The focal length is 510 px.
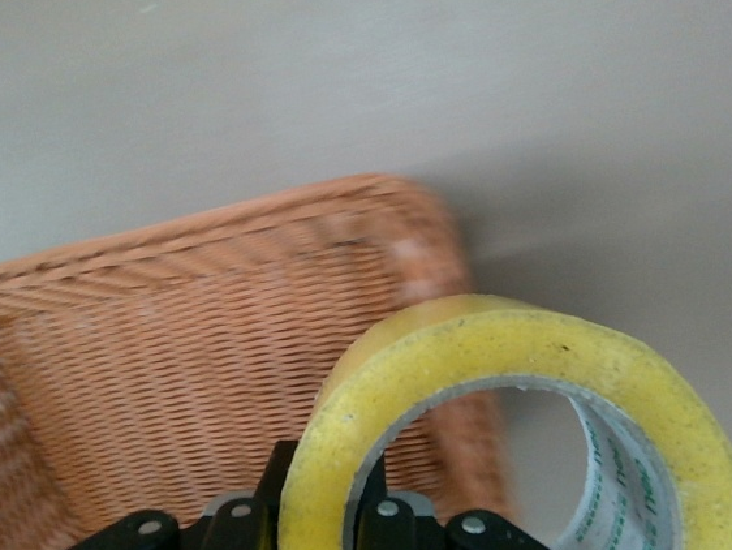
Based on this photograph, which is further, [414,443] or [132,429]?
[132,429]

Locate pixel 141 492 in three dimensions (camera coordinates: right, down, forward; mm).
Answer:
(-157, 151, 345)

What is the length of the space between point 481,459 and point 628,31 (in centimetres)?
22.1

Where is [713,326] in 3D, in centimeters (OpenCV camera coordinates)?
(19.2, 2.9, 28.0)

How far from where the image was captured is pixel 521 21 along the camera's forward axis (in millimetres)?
251

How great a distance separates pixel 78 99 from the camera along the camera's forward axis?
286 millimetres

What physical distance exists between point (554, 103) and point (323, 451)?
21.9 centimetres

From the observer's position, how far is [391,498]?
0.12 metres

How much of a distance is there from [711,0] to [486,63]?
10.5cm

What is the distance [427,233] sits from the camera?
0.726ft

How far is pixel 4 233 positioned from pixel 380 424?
311mm

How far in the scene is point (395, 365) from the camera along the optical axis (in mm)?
115

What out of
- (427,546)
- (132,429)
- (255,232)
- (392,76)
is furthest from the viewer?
(132,429)

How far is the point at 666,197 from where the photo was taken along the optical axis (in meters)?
0.27

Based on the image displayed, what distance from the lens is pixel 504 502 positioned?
25.2 cm

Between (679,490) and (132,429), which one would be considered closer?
(679,490)

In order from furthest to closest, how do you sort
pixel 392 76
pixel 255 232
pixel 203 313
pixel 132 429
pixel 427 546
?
pixel 132 429 → pixel 203 313 → pixel 392 76 → pixel 255 232 → pixel 427 546

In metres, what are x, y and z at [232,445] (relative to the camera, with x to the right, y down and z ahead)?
(-0.087, 0.111, 0.327)

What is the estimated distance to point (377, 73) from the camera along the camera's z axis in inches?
10.40

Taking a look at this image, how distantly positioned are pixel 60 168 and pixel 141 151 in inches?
2.13

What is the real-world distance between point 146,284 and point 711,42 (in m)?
0.32

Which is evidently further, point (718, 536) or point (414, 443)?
point (414, 443)

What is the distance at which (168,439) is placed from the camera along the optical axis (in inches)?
13.05
